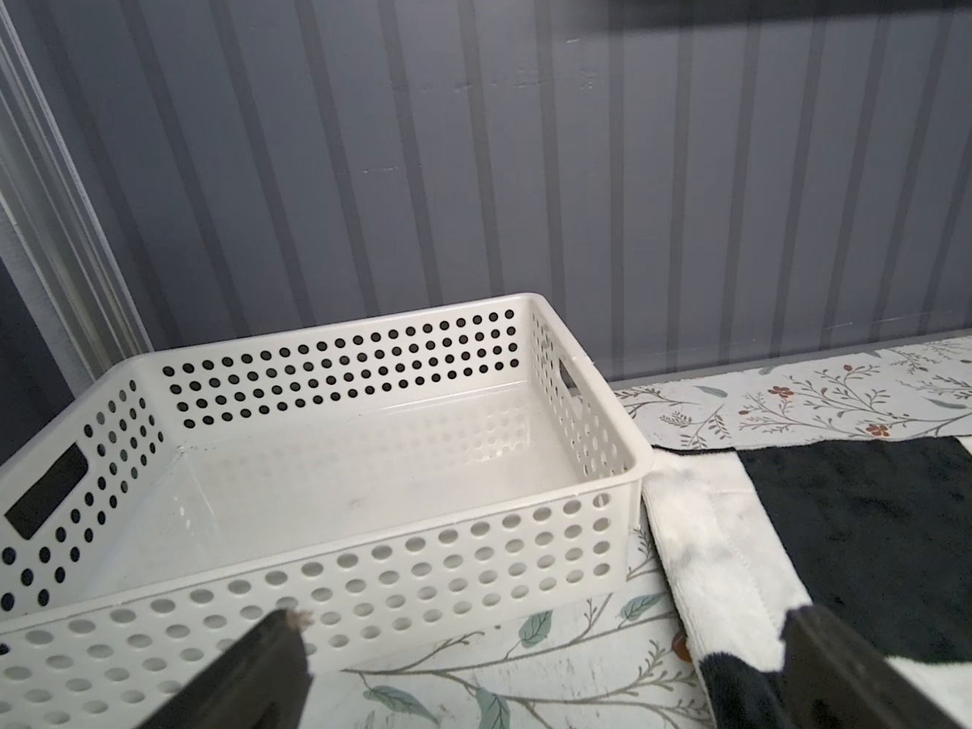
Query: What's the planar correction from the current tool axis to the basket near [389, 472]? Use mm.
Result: Shift 111 millimetres left and 158 millimetres down.
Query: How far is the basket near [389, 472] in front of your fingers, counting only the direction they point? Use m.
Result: 0.232 metres forward.
